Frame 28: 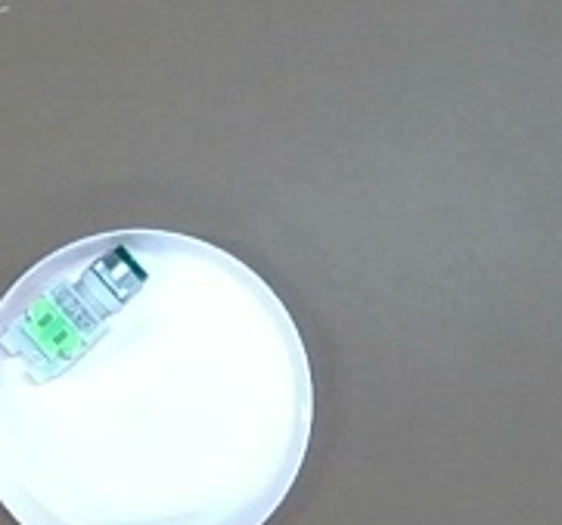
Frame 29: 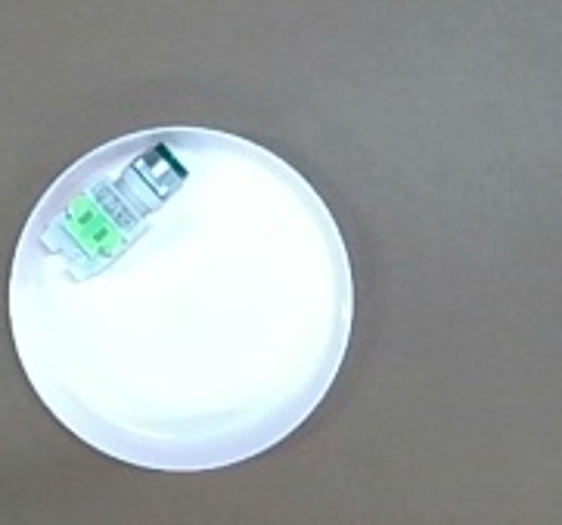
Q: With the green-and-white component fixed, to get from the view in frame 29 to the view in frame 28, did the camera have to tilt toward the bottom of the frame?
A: No
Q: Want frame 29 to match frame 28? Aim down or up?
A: Up
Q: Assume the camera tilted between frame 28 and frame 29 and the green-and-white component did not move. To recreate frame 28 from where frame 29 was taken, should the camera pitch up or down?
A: Up
